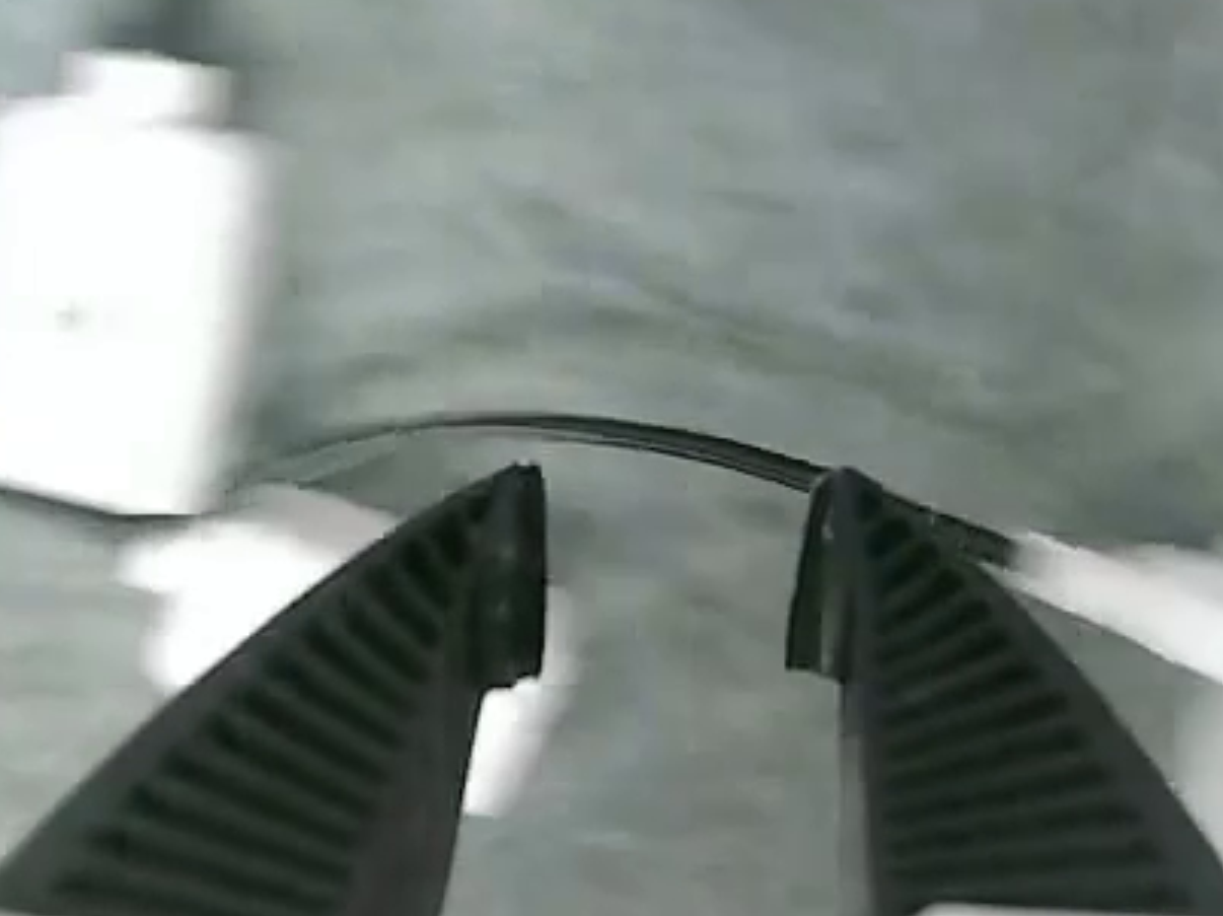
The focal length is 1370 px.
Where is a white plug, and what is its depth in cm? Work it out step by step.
Location: (101, 308)
Opposite edges: (68, 501), (145, 54)
Size in the image = sqrt((145 - 68)**2 + (501 - 54)**2) = 454 px
Actual size ~ 5.7 cm
Distance from the camera = focal length * actual size / size in the image = 1370 * 5.7 / 454 = 17.2 cm
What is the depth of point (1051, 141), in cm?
18.8
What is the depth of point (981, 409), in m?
0.198
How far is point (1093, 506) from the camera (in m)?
0.202
